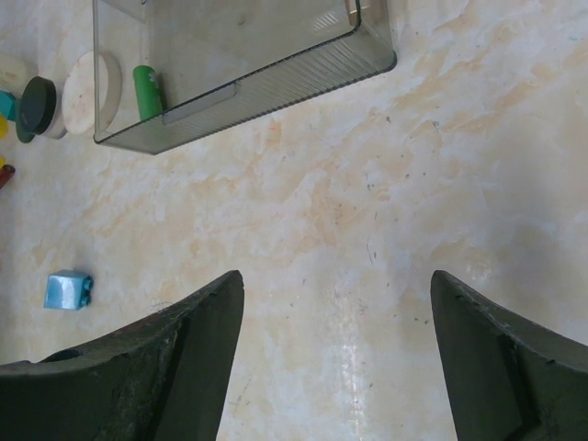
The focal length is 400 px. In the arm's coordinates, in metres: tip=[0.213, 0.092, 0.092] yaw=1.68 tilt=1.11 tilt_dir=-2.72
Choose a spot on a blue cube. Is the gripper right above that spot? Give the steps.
Blue cube: at (70, 284)
Spot straight below the gripper: (417, 279)
Offset right in the picture ~ -0.333 m
Offset up in the picture ~ -0.005 m
Picture right, in the arm's axes = (cos(yaw), sin(yaw)) = (cos(1.68), sin(1.68)) = (-0.109, 0.994)
Picture up, in the arm's axes = (-sin(yaw), cos(yaw)) = (-0.994, -0.109)
Move = offset right * picture right + offset up * picture up = -0.333 * (-0.109, 0.994) + (-0.005) * (-0.994, -0.109) = (0.041, -0.330) m
New position = tip + move = (0.213, 0.092) + (0.041, -0.330) = (0.254, -0.238) m
Distance to move = sqrt(0.041**2 + (-0.330)**2) = 0.333 m
Lined up (within 0.02 m)? 0.333 >= 0.02, so no
